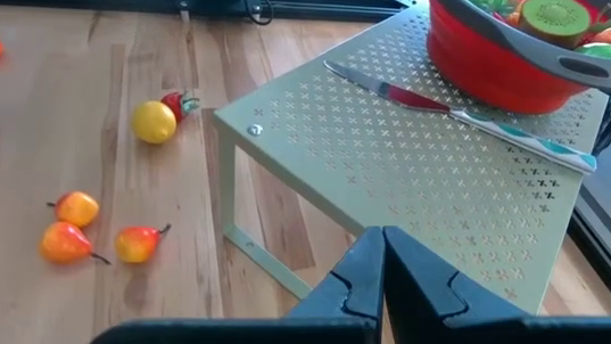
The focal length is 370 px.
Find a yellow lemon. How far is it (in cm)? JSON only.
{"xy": [154, 117], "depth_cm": 37.9}
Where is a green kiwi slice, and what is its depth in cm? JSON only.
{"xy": [555, 21], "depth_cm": 27.1}
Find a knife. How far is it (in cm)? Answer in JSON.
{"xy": [558, 153], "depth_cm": 28.7}
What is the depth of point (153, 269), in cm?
31.7
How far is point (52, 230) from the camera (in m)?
0.293
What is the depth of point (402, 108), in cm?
29.0
